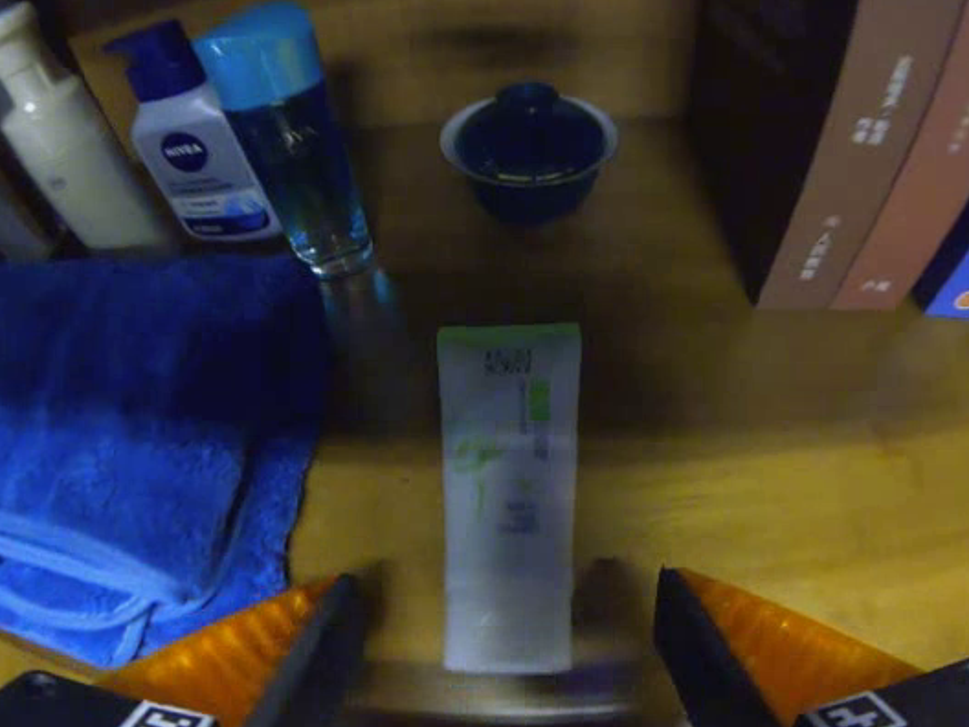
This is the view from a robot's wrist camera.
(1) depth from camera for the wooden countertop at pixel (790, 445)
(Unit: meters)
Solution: Around 0.205 m.
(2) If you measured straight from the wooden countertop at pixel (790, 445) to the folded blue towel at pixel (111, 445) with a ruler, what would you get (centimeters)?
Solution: Around 23.3 cm.
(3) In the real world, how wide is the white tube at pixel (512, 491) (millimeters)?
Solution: Around 45 mm.
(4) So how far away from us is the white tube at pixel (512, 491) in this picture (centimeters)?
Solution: Around 20.3 cm.
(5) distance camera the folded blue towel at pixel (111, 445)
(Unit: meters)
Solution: Around 0.152 m.
